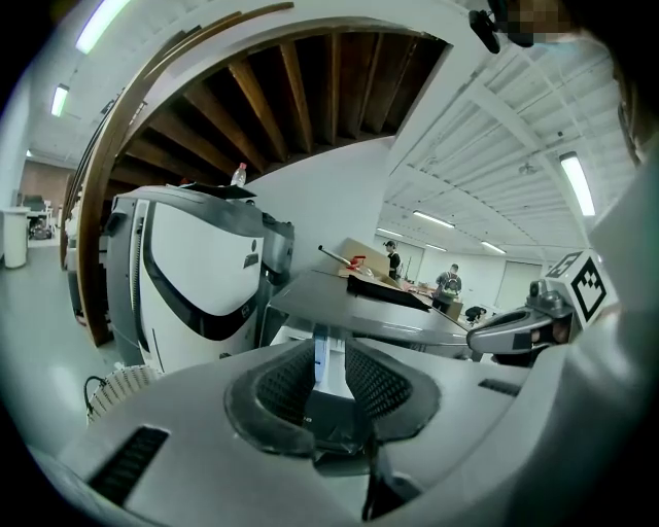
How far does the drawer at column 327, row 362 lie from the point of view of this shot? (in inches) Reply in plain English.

From the lens, the drawer at column 327, row 362 is about 9.7 inches away.

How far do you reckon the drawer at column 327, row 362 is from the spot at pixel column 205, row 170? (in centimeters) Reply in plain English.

The segment joining the drawer at column 327, row 362 and the spot at pixel column 205, row 170 has a length of 186.7 centimeters.

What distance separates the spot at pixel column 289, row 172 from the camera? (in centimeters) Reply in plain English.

In camera coordinates, the spot at pixel column 289, row 172 has a depth of 153.1 centimeters.

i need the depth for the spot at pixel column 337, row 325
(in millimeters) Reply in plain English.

In this image, the depth of the spot at pixel column 337, row 325 is roughly 283 millimeters.

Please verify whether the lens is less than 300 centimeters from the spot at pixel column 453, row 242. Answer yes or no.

no

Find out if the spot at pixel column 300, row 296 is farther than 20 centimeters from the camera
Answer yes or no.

yes

